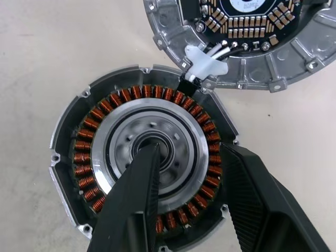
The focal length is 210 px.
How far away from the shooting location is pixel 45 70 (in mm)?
129

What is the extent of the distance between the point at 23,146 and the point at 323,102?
0.696 feet

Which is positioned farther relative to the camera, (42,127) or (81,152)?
(42,127)

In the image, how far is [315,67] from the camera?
0.290 feet

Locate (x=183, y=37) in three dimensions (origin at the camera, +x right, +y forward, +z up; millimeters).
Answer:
(9, 101, 44)

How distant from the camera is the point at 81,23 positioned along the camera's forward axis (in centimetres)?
14.4

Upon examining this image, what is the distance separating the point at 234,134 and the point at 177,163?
0.034 m

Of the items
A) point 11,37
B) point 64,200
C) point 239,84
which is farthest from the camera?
point 11,37

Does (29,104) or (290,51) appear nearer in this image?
(290,51)

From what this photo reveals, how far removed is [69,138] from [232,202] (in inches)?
3.05

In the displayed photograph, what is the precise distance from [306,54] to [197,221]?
0.089 m

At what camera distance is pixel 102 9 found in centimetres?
15.1

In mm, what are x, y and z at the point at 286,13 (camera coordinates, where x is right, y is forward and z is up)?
(50, 83, 46)

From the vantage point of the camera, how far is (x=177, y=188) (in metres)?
0.099

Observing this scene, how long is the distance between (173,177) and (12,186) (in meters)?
0.085

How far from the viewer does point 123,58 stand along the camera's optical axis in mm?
142

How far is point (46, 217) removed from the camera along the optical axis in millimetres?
106

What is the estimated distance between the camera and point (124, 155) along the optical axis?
9.9cm

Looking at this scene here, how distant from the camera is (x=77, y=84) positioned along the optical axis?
5.14 inches

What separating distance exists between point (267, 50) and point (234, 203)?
2.73 inches

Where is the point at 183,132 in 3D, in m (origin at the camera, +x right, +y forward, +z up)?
(0.009, 0.108, -0.003)

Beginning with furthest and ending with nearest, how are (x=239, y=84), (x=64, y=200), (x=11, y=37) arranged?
(x=11, y=37) → (x=239, y=84) → (x=64, y=200)
